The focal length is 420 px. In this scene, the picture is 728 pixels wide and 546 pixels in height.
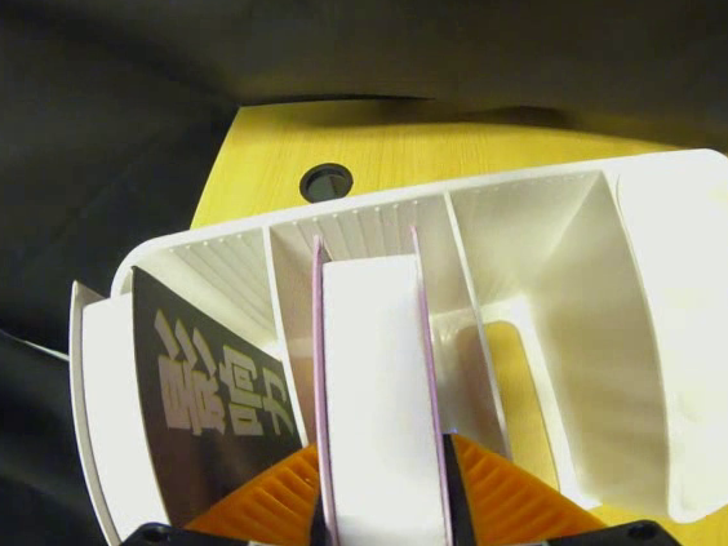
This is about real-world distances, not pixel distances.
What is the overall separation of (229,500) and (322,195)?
333mm

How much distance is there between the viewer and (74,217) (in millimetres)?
352

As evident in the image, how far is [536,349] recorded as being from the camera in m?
0.29

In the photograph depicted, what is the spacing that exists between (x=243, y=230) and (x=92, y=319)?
73mm

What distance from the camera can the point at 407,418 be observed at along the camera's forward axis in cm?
10.6

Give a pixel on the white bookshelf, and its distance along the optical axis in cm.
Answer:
(666, 309), 14.8 cm

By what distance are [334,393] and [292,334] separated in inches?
2.17

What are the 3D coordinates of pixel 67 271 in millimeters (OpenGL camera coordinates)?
(-332, -1, -376)

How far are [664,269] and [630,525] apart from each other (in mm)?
137

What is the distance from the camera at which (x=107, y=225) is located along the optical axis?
39.3cm

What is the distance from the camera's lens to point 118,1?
0.634 feet

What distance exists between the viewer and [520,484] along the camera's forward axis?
97mm

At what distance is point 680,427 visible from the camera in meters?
0.14

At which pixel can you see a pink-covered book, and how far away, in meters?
[381,412], 0.107 meters

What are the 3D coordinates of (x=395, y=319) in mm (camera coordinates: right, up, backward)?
(9, -16, -121)

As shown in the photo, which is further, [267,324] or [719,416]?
[267,324]

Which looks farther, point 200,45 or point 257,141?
point 257,141

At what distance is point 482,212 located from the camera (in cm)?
17.8

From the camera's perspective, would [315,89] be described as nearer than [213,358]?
No
